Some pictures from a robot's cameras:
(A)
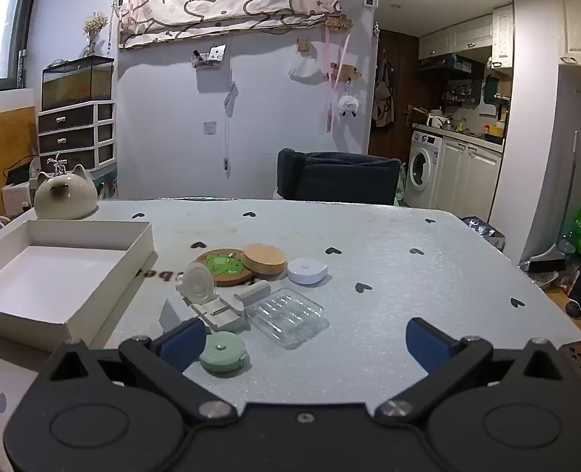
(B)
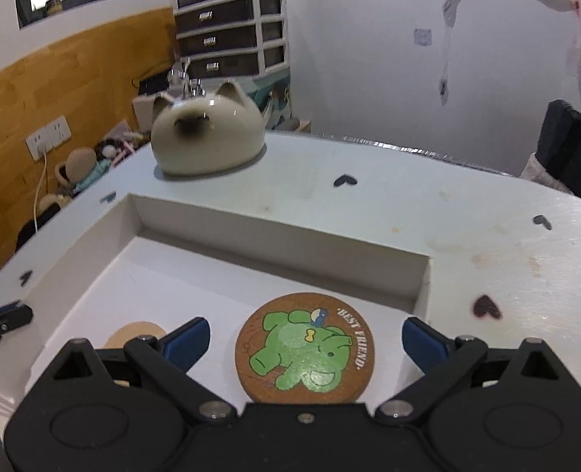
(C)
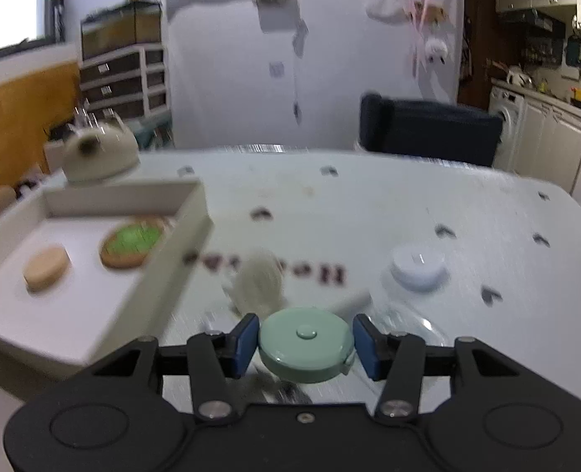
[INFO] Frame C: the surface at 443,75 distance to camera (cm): 93.3
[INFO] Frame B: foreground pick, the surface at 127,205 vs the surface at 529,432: surface at 529,432
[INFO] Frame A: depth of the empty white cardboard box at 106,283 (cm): 33.0
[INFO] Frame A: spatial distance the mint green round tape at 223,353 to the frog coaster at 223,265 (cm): 18.5
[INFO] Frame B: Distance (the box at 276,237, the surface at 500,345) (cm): 20.5
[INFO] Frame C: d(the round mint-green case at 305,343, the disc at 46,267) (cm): 33.2
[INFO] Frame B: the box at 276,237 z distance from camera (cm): 25.6
